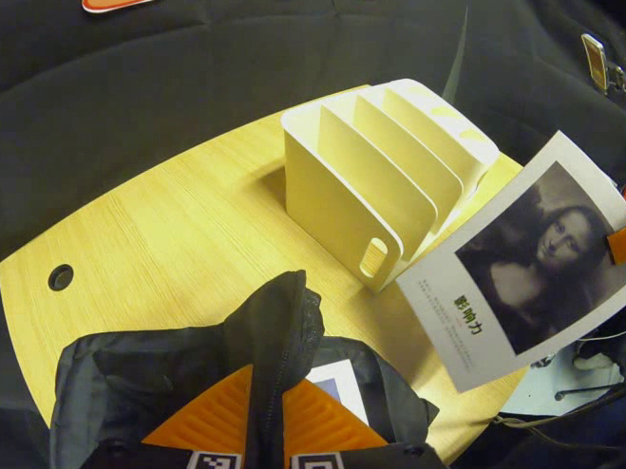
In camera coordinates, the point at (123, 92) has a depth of 356 millimetres.
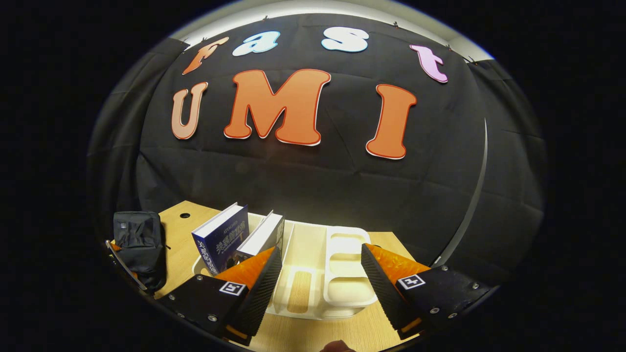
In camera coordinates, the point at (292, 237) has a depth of 366 millimetres.
